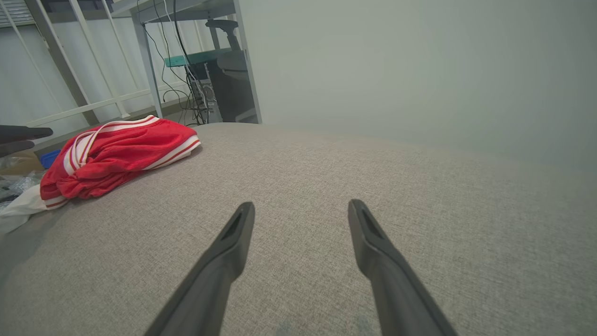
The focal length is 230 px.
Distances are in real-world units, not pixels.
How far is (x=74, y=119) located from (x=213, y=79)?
1.439 m

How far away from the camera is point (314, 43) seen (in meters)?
0.690

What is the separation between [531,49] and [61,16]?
9.115ft

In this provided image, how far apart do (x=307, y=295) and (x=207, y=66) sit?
156.8 cm

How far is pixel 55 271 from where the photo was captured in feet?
0.695

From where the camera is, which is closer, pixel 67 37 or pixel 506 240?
pixel 506 240

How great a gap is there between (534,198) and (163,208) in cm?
37.4

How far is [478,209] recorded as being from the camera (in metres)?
0.200

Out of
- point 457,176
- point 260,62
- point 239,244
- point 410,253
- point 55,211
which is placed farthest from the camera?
point 260,62

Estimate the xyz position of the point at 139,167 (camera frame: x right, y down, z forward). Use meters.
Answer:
(-0.226, -0.001, 0.328)

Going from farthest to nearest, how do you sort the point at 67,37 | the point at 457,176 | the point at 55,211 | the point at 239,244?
the point at 67,37, the point at 55,211, the point at 457,176, the point at 239,244

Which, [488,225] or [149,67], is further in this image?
[149,67]

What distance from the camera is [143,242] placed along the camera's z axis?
219 millimetres

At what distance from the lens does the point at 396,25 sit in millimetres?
556

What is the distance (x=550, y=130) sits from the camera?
0.467 meters

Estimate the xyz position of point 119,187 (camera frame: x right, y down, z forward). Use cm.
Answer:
(-25.2, 2.8, 32.2)

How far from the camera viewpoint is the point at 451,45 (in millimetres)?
510

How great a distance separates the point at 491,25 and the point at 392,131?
0.292 meters

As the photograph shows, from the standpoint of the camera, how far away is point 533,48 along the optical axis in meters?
0.436

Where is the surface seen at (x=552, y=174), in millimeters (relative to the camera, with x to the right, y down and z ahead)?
(274, 6, 243)

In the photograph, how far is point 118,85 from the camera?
7.010ft

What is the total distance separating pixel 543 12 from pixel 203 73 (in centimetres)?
151.5
